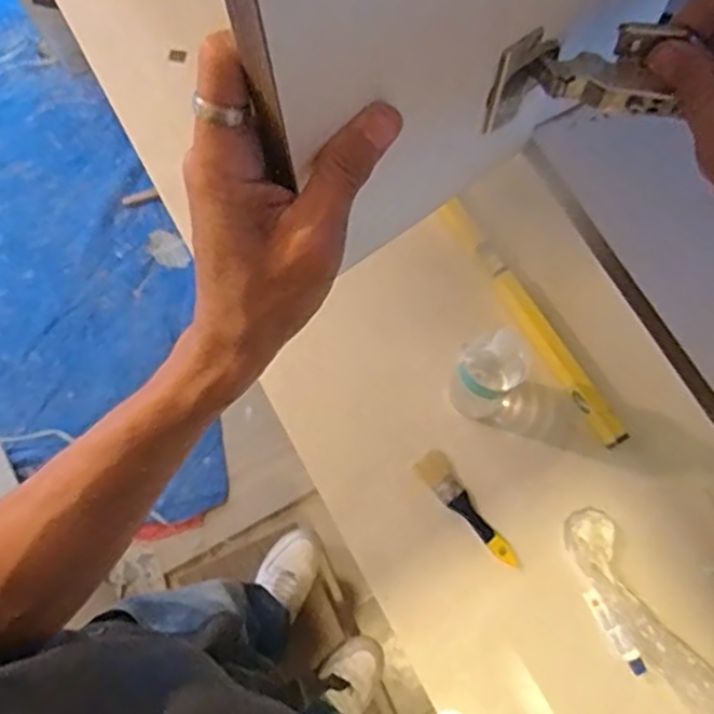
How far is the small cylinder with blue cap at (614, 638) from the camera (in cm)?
91.2
